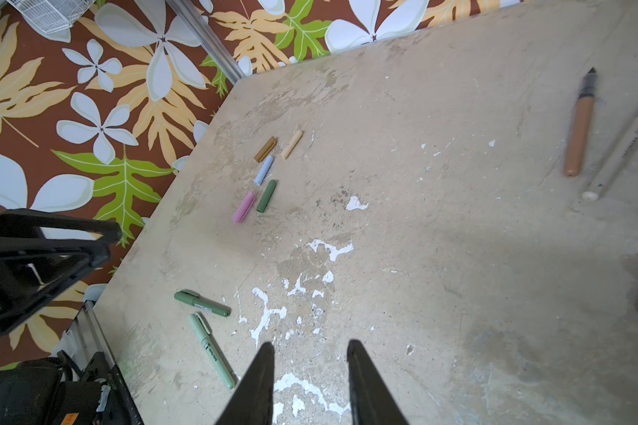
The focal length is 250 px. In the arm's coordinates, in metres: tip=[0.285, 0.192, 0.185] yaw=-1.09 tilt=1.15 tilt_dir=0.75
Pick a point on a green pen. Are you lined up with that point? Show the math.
Green pen: pixel (198, 325)
Spot straight below the gripper: (403, 379)
Gap right in the picture: about -0.280 m
Gap up in the picture: about 0.073 m
Picture right, in the arm's axes = (cos(yaw), sin(yaw)) = (cos(-1.09), sin(-1.09)) = (0.462, -0.887)
Picture up, in the arm's axes = (-sin(yaw), cos(yaw)) = (0.887, 0.462)
Move = gap right * picture right + gap up * picture up = -0.280 * (0.462, -0.887) + 0.073 * (0.887, 0.462) = (-0.065, 0.282) m
Goal = tip + move = (0.285, 0.192) + (-0.065, 0.282) = (0.220, 0.474) m
Length of the move = sqrt((-0.065)^2 + 0.282^2) = 0.289 m
Lined up (within 0.02 m)? 0.289 >= 0.02, so no
